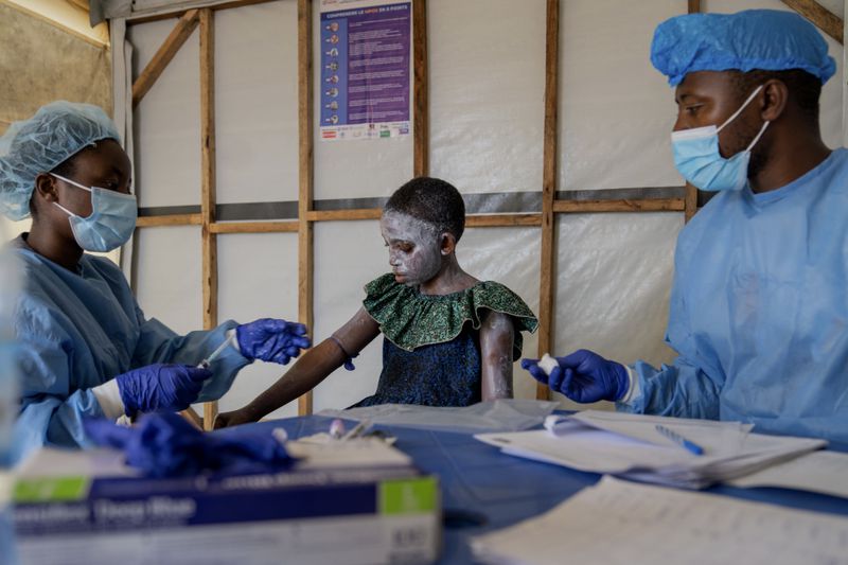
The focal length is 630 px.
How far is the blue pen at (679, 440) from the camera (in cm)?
103.0
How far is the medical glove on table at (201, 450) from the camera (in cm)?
58.7
